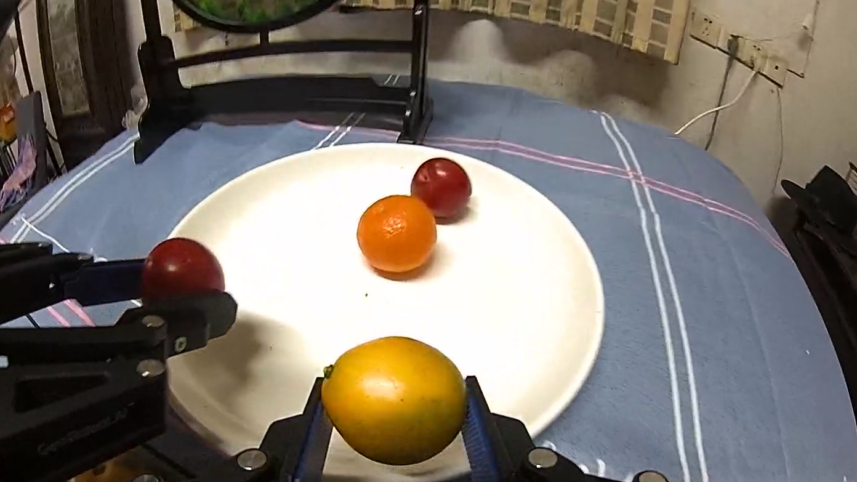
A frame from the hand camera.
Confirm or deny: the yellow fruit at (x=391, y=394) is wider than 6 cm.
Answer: No.
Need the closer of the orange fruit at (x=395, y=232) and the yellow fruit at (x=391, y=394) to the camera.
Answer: yellow fruit
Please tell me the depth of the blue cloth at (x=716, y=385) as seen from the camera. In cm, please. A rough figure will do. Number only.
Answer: 16
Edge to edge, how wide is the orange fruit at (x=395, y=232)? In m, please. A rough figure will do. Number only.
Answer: 0.04
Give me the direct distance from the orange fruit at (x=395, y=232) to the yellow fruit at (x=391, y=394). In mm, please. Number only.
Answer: 120
